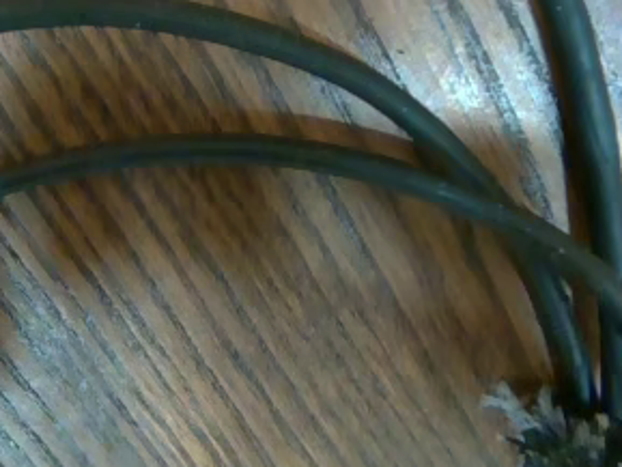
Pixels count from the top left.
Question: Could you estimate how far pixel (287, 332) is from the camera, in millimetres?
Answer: 94 mm

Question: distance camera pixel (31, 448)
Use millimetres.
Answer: 96 mm

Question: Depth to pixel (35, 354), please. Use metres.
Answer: 0.090 m

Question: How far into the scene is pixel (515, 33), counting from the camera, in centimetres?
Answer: 8.4 cm

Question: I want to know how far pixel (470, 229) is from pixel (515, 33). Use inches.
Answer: 1.0 in

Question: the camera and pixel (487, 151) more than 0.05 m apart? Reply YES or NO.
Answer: YES

